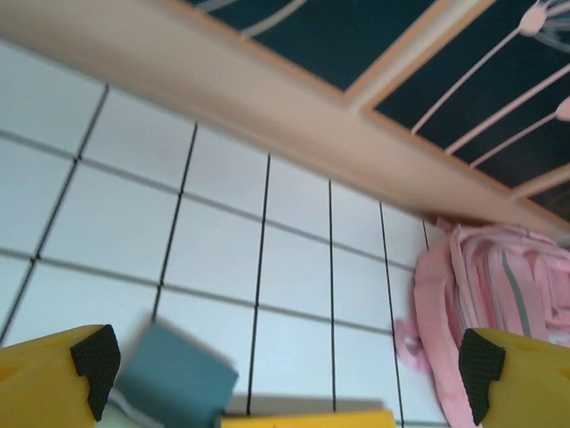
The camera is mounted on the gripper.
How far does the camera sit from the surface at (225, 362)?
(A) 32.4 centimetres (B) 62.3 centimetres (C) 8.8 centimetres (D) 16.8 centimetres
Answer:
A
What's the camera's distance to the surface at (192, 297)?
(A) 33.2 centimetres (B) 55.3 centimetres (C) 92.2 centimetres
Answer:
A
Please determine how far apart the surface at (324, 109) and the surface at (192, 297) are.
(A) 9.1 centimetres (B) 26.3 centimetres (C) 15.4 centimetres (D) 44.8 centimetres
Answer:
B
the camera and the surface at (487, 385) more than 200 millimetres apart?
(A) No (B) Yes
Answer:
A
